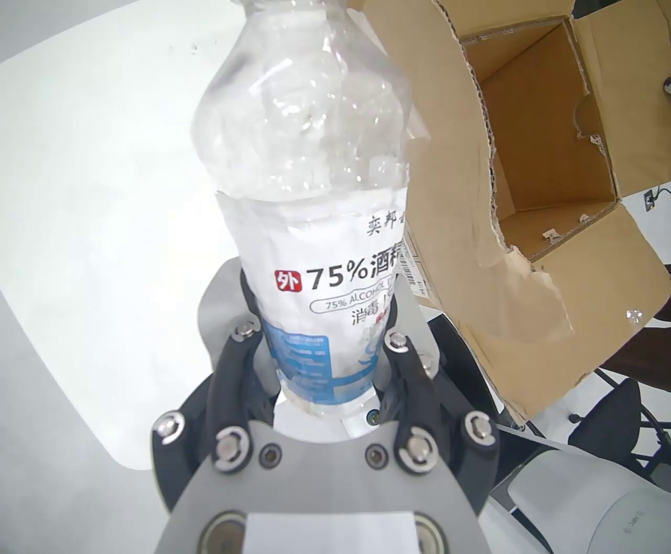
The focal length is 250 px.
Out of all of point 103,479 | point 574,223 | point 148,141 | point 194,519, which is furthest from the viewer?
point 103,479

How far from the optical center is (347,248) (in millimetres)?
70

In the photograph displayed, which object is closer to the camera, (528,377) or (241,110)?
(241,110)

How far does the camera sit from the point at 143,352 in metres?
0.341

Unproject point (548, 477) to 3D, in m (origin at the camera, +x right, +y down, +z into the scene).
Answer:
(0.419, 0.371, 0.424)

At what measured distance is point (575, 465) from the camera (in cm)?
41.1

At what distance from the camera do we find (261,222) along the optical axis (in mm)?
67

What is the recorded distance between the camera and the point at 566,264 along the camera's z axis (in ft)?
0.814

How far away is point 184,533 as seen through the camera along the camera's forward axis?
0.162 feet

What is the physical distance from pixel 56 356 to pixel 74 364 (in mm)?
26

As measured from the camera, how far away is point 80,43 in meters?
0.279

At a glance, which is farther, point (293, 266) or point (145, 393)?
point (145, 393)

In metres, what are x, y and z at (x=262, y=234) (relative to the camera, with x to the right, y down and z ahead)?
(-0.018, -0.013, 0.069)

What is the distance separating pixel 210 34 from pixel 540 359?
0.556 m

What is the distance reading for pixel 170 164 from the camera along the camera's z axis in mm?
324

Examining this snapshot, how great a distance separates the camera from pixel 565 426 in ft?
4.730

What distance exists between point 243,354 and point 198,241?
30.8cm

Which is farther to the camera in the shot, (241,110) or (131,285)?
(131,285)

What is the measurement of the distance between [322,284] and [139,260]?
1.176 ft

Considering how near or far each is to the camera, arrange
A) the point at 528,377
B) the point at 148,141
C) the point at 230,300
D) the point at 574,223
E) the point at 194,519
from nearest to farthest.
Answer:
the point at 194,519
the point at 230,300
the point at 528,377
the point at 574,223
the point at 148,141

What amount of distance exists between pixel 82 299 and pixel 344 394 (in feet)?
1.300

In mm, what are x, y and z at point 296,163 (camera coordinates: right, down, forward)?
(-7, -30, 64)

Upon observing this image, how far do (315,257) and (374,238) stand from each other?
18mm
